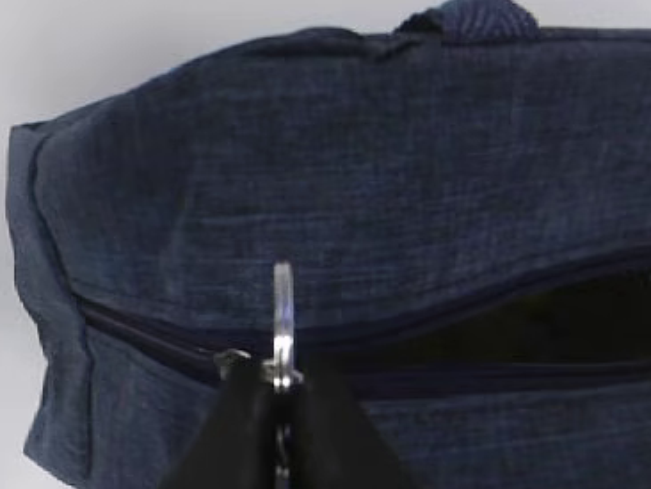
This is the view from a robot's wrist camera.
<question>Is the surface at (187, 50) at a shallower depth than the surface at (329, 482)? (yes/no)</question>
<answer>No.</answer>
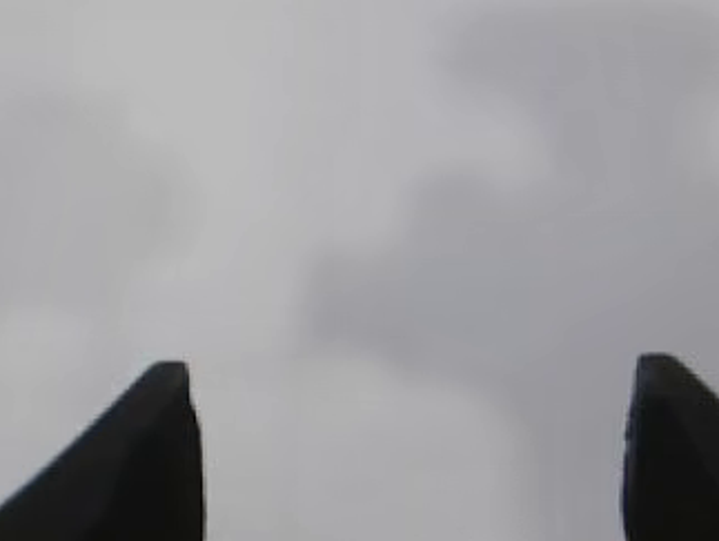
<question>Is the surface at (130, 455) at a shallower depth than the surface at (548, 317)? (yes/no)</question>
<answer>Yes.</answer>
